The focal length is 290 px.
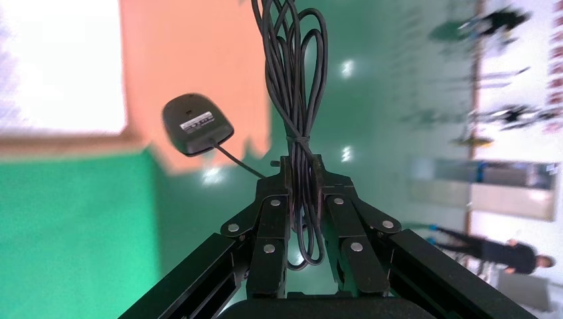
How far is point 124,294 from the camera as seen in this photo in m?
0.389

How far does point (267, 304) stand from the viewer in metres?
0.066

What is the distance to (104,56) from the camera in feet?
1.138

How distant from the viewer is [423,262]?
0.084 metres

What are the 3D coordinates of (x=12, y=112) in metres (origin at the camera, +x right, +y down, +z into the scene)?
(-0.276, -0.051, 0.292)

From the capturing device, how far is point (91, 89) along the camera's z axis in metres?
0.341

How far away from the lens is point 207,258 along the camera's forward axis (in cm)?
8.6

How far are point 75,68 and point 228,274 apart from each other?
0.354m

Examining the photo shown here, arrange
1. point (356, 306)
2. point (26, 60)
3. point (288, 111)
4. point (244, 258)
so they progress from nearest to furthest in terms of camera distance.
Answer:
point (356, 306), point (244, 258), point (288, 111), point (26, 60)

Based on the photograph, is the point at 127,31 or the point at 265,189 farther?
the point at 127,31

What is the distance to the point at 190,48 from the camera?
1.292 ft

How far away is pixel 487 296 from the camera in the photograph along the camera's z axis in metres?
0.072

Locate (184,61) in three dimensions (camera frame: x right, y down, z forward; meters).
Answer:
(-0.135, -0.138, 0.393)

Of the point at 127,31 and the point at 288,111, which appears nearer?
the point at 288,111

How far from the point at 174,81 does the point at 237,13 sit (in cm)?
14.4

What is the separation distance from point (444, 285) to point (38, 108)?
0.394 m

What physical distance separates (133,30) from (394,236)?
39.2 centimetres

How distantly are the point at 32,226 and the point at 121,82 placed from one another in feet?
0.628

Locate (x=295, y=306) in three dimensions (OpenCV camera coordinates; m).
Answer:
(0.003, 0.032, 0.065)

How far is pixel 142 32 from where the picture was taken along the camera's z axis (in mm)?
363

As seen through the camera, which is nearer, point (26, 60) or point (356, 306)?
point (356, 306)

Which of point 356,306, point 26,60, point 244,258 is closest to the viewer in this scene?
point 356,306

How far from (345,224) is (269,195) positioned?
0.115 ft
